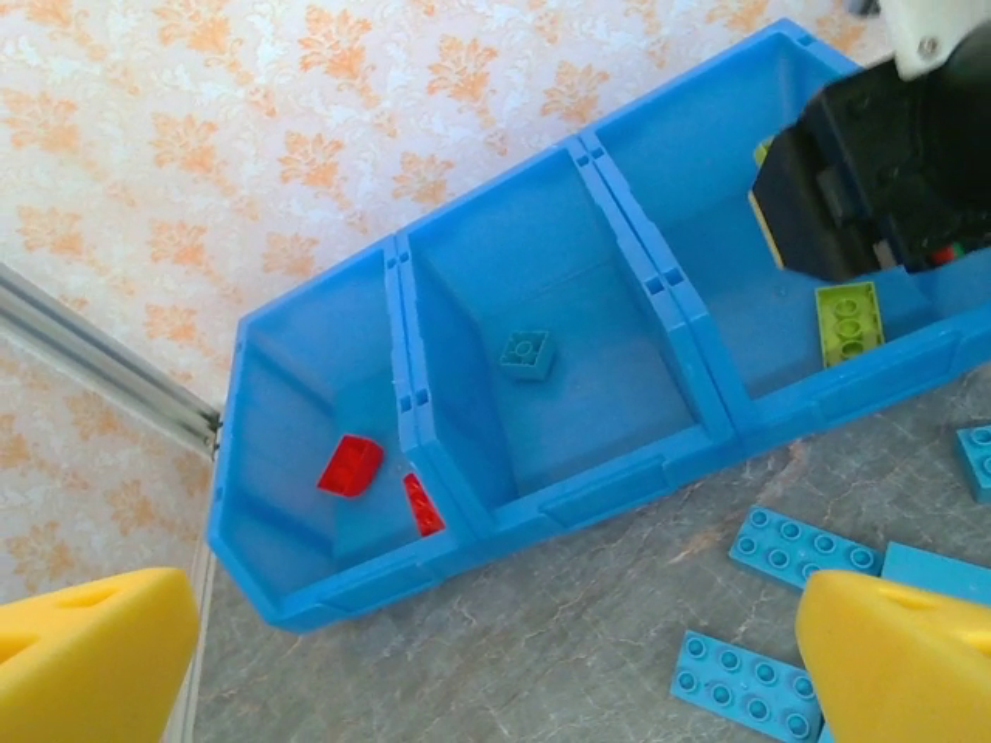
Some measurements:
Operator: Measure the width of the light blue brick at (x=527, y=353) from the image. (Unit: centimetres) Tell me briefly.
Robot: About 3.8 cm across.
Operator: The lime brick at (x=849, y=321) and the light blue brick at (x=527, y=353): which is further from the camera? Answer in a sentence.
Robot: I think the light blue brick.
Operator: Find the depth of the tray. (Unit: centimetres) Tell me briefly.
Robot: Roughly 33.7 cm from the viewpoint.
